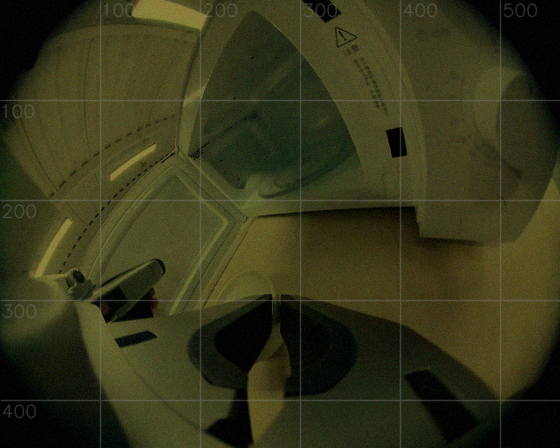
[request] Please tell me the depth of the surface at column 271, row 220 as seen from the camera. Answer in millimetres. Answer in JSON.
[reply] {"value_mm": 298}
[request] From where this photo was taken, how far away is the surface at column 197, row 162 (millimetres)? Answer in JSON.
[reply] {"value_mm": 250}
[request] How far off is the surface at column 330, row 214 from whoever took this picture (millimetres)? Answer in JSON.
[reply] {"value_mm": 192}
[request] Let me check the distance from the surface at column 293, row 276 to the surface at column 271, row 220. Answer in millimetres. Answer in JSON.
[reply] {"value_mm": 157}
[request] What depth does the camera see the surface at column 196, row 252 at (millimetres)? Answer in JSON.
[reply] {"value_mm": 264}
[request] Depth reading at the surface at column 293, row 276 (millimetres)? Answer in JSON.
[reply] {"value_mm": 170}
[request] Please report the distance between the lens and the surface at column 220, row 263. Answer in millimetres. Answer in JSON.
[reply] {"value_mm": 291}
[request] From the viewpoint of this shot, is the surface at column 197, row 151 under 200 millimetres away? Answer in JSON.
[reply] {"value": false}
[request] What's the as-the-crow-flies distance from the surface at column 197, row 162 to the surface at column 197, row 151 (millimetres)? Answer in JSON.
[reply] {"value_mm": 26}
